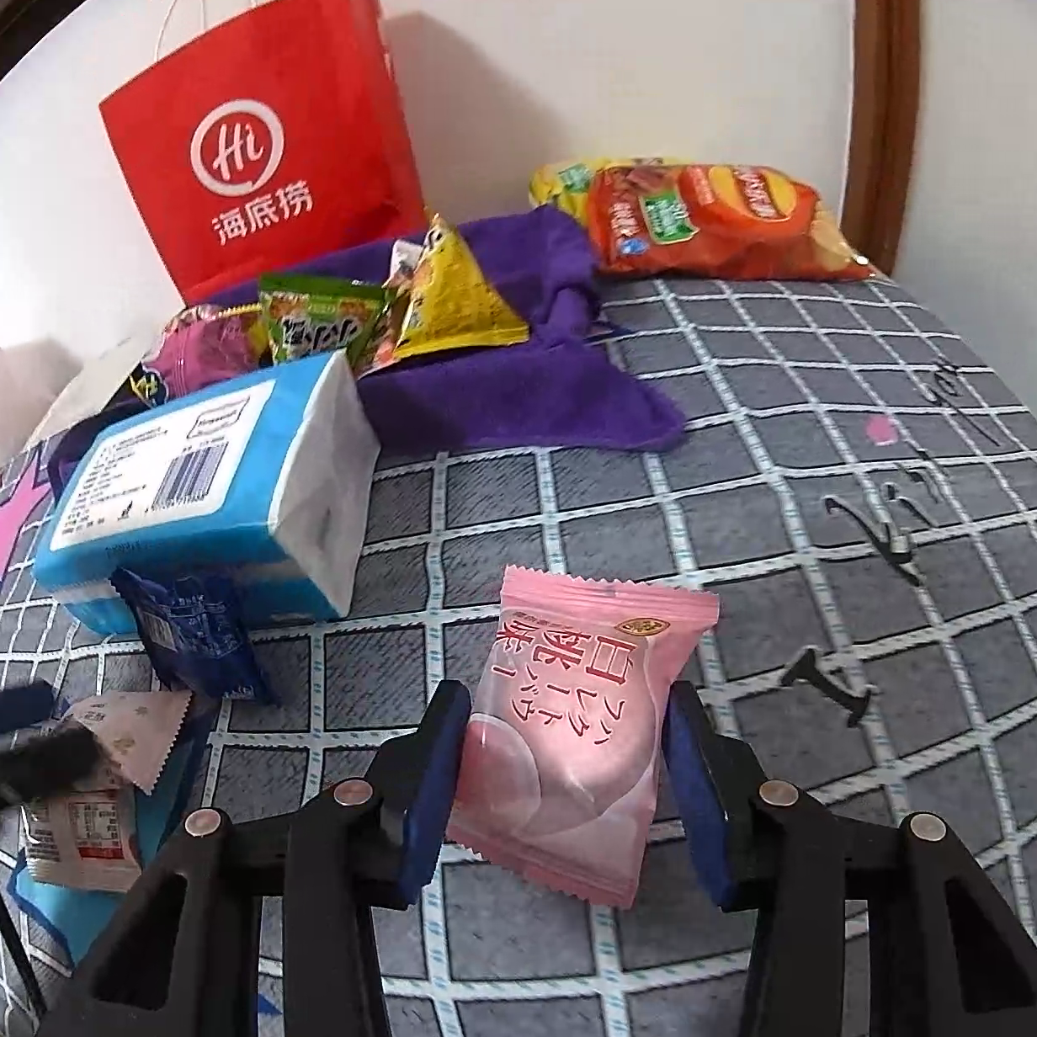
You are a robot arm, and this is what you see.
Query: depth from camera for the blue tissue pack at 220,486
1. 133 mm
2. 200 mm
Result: 1
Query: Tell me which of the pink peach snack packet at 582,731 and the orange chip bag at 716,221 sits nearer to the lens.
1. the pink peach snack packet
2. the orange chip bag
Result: 1
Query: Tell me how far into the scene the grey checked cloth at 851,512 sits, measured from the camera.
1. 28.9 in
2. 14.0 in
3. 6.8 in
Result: 3
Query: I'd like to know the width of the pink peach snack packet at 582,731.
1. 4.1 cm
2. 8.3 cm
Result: 1
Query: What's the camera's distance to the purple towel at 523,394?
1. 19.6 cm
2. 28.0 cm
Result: 1
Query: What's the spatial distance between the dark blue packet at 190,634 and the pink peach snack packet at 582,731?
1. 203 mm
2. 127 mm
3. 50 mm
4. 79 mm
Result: 2
